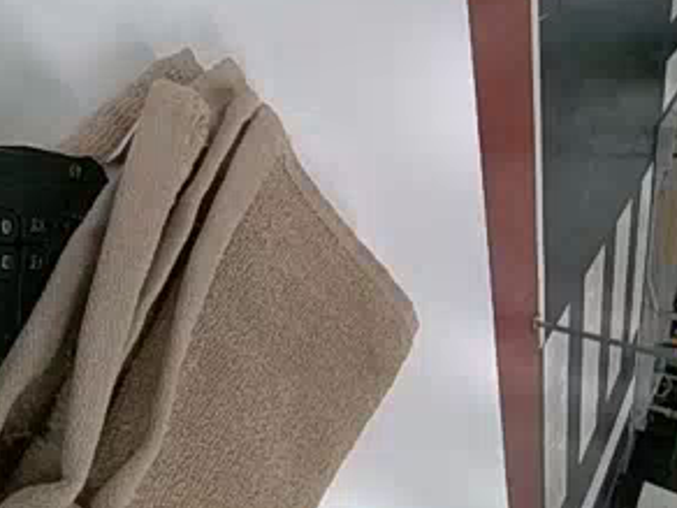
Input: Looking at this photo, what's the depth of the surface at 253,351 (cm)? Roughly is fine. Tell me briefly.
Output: The distance between the lens and the surface at 253,351 is 23 cm.
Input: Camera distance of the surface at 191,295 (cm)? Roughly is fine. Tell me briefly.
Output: Looking through the camera, the surface at 191,295 is about 20 cm away.
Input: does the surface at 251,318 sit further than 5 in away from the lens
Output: Yep
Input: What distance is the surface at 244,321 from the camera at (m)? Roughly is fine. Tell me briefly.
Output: Measured from the camera, the surface at 244,321 is 0.22 m away.
